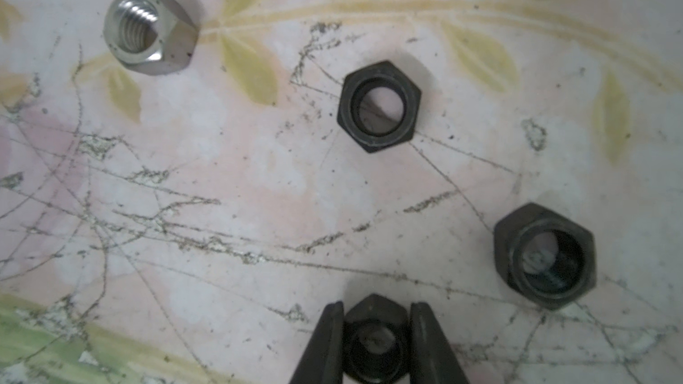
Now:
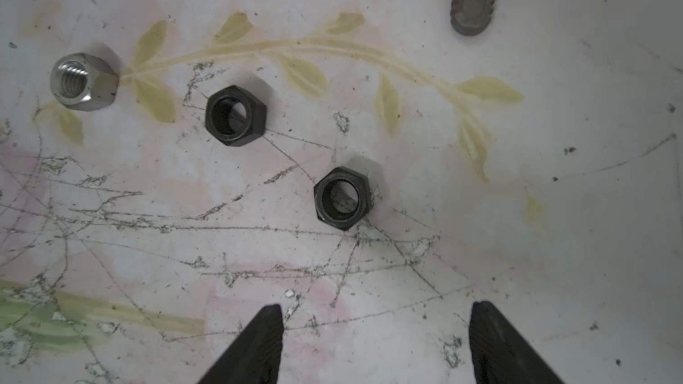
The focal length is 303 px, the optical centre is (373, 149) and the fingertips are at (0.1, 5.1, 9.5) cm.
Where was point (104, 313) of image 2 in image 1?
[152, 364]
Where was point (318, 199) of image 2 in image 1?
[509, 254]
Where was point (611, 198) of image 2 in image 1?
out of view
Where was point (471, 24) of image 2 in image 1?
out of view
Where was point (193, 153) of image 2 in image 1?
[300, 153]
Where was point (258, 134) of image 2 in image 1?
[407, 138]
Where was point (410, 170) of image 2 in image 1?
[639, 220]
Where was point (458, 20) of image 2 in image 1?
out of view
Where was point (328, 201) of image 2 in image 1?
[519, 256]
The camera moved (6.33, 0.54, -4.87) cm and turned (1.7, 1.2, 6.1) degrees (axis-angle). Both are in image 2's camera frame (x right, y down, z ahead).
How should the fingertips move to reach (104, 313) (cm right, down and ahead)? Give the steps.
Match in image 1: (152, 364)
Lens distortion: small
Corrected for the turn = (152, 364) rotated by (-1.7, -1.2, -6.1) degrees = (163, 405)
Disparity in y = 405 - 313 = 92 px
Pixels from centre = 405 - 149 = 256 px
Depth = (focal length * move down - pixels from centre * move ahead) / disparity = (303 * 0.54 - 256 * (-4.87)) / 92 = (163.62 - (-1246.72)) / 92 = 1410.34 / 92 = 15.3 cm
Right of the camera ≈ -13.6 cm
Down from the camera ≈ 7.7 cm
Offset = (right, down, depth) - fingertips = (-13.6, 7.7, 15.3) - (0.1, 5.1, 9.5) = (-13.7, 2.6, 5.8) cm
Would the fingertips close on that exact spot? no
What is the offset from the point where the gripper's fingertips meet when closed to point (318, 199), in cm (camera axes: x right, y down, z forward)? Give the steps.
Match in image 1: (509, 254)
Lens distortion: small
Corrected for the turn = (509, 254) rotated by (-1.7, -1.2, -6.1) degrees = (514, 248)
Disparity in x = 514 - 318 = 196 px
Pixels from centre = 514 - 373 = 141 px
Depth = (focal length * move right - pixels from centre * move ahead) / disparity = (303 * 6.33 - 141 * (-4.87)) / 196 = (1917.99 - (-686.67)) / 196 = 2604.66 / 196 = 13.3 cm
Right of the camera ≈ -2.4 cm
Down from the camera ≈ 2.0 cm
Offset = (right, down, depth) - fingertips = (-2.4, 2.0, 13.3) - (0.1, 5.1, 9.5) = (-2.5, -3.1, 3.8) cm
Would the fingertips close on that exact spot? no
